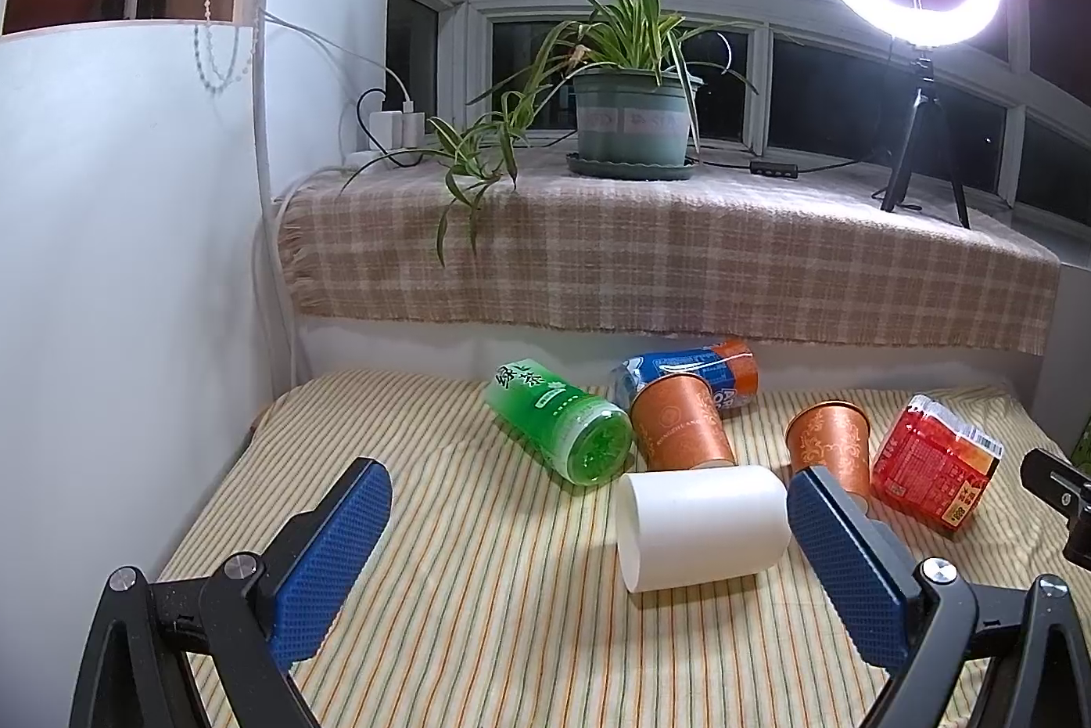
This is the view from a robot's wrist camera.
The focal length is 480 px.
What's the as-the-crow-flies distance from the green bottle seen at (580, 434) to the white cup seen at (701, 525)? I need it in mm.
Roughly 115 mm
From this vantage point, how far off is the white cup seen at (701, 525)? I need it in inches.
Roughly 9.6 in
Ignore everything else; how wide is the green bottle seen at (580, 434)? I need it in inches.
Roughly 2.2 in
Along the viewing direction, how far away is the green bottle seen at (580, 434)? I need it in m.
Roughly 0.331 m
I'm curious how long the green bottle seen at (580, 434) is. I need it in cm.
Roughly 13.2 cm
